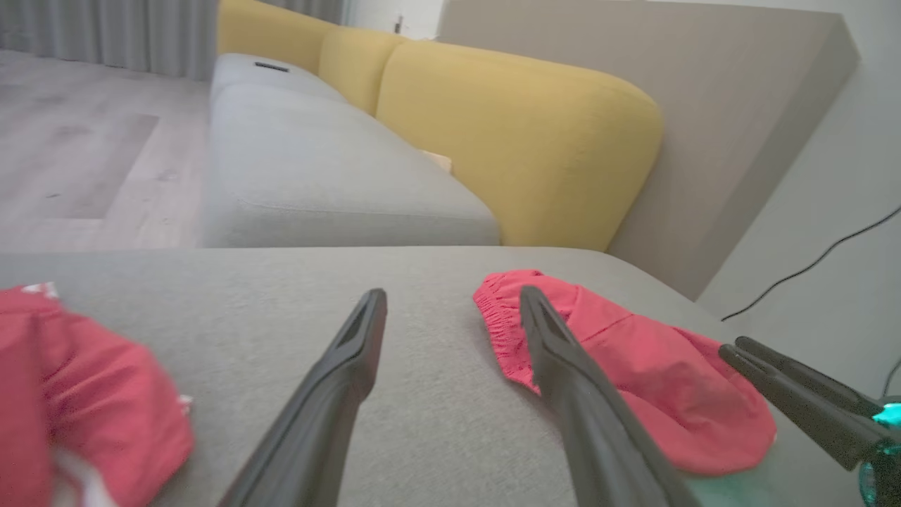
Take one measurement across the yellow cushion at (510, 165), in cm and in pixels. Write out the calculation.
Physical size ~ 41.4 cm
Edges: (499, 224), (531, 58)
Apparent size = sqrt((531 - 499)**2 + (224 - 58)**2) = 169 px
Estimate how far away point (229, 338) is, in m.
0.234
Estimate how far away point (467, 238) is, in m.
0.744
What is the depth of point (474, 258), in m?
0.464
